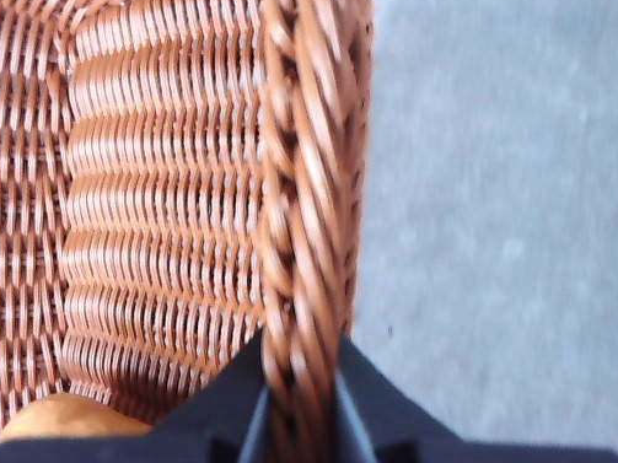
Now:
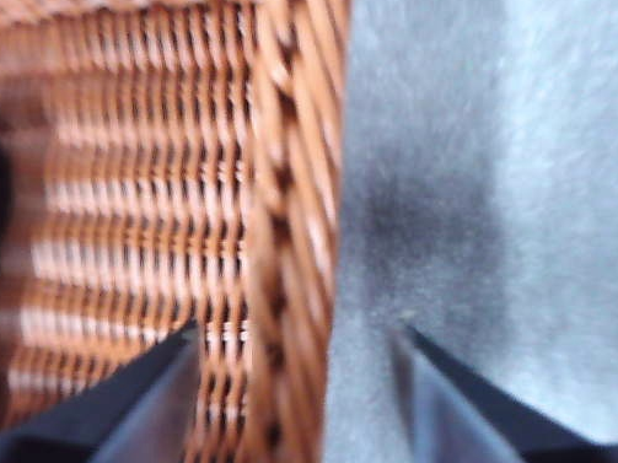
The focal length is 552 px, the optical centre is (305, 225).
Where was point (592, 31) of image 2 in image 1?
out of view
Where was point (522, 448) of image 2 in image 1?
on the gripper
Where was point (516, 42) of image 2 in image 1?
out of view
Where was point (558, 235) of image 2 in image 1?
out of view
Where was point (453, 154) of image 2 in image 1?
out of view
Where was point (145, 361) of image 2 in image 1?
on the gripper
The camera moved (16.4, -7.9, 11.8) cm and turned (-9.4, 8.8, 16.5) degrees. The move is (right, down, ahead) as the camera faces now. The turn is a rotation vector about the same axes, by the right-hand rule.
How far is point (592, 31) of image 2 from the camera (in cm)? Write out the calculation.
Same point in image 1: out of view, so can't triangulate
Depth by eye ≈ 13.2 cm
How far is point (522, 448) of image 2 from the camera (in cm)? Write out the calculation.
Same point in image 1: it moves with the camera, so can't triangulate
Depth by eye ≈ 7.8 cm
